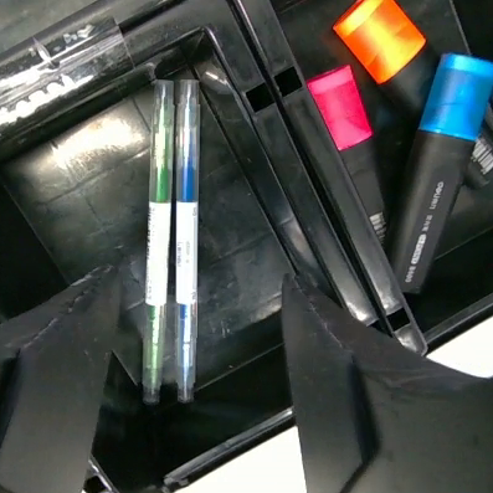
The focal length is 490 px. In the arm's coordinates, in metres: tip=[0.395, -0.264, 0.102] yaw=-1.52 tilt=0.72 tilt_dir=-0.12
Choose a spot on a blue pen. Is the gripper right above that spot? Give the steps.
Blue pen: pixel (185, 236)
Going straight down, the gripper lands at: (180, 236)
Offset right in the image ≈ 0.002 m
Offset up in the image ≈ 0.000 m
Image right, in the arm's axes = (cos(yaw), sin(yaw)) = (cos(-1.52), sin(-1.52)) = (0.051, -0.999)
Image up, in the arm's axes = (-sin(yaw), cos(yaw)) = (0.999, 0.051)
Move = offset right * image right + offset up * image up = 0.002 * (0.051, -0.999) + 0.000 * (0.999, 0.051) = (0.000, -0.002) m
Goal = tip + move = (0.395, -0.264) + (0.000, -0.002) = (0.395, -0.266) m
Length of the move = sqrt(0.000^2 + (-0.002)^2) = 0.002 m
Lined up (within 0.02 m)? 0.002 < 0.02, so yes
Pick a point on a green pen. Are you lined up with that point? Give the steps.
Green pen: pixel (157, 248)
Going straight down, the gripper lands at: (180, 236)
Offset right in the image ≈ -0.010 m
Offset up in the image ≈ -0.006 m
Image right, in the arm's axes = (cos(yaw), sin(yaw)) = (cos(-1.52), sin(-1.52)) = (0.051, -0.999)
Image up, in the arm's axes = (-sin(yaw), cos(yaw)) = (0.999, 0.051)
Move = offset right * image right + offset up * image up = -0.010 * (0.051, -0.999) + (-0.006) * (0.999, 0.051) = (-0.007, 0.010) m
Goal = tip + move = (0.395, -0.264) + (-0.007, 0.010) = (0.388, -0.254) m
Length of the move = sqrt((-0.007)^2 + 0.010^2) = 0.012 m
Lined up (within 0.02 m)? 0.012 < 0.02, so yes
